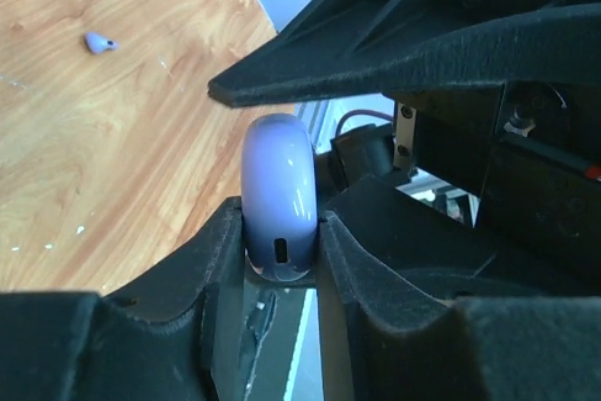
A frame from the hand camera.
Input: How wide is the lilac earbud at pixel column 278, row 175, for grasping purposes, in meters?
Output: approximately 0.019 m
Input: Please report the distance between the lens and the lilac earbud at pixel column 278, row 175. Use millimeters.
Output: approximately 121 mm
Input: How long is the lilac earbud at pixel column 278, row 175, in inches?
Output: approximately 1.7 in
